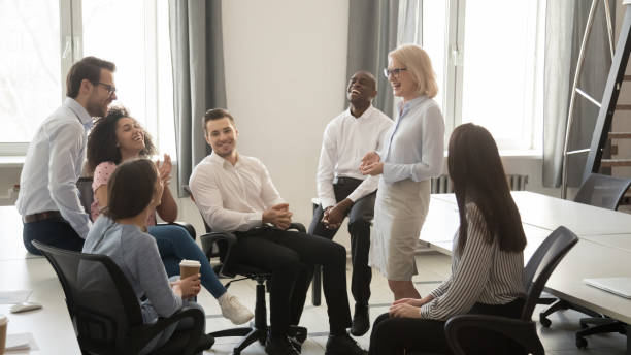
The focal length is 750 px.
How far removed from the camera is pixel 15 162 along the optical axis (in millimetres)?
4727

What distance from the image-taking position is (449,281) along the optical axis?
2525 millimetres

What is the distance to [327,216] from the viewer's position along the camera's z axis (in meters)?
4.14

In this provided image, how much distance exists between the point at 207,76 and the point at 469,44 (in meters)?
2.17

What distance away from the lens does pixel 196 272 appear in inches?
100

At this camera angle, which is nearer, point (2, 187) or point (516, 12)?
point (2, 187)

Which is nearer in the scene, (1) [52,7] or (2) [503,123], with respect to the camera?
(1) [52,7]

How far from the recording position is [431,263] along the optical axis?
18.3ft

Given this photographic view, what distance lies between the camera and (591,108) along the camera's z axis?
579 centimetres

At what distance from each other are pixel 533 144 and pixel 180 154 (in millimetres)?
2916

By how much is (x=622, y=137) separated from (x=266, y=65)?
2.57m

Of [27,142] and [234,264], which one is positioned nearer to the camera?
[234,264]

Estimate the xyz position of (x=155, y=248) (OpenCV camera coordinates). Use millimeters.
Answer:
(-495, 218, 2303)

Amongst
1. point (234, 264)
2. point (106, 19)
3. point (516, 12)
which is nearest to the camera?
point (234, 264)

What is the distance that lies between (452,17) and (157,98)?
7.63 feet

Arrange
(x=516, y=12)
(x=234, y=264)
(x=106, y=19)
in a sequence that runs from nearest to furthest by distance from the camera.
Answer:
(x=234, y=264)
(x=106, y=19)
(x=516, y=12)

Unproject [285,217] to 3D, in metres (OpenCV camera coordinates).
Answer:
(-0.15, 0.20, 3.67)

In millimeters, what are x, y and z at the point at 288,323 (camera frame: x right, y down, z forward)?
(-130, 695, 3551)

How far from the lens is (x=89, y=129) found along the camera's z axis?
3.32 metres

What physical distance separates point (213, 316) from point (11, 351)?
2.41 meters

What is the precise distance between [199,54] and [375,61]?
49.5 inches

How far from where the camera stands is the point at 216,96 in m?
5.00

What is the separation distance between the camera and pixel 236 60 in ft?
17.0
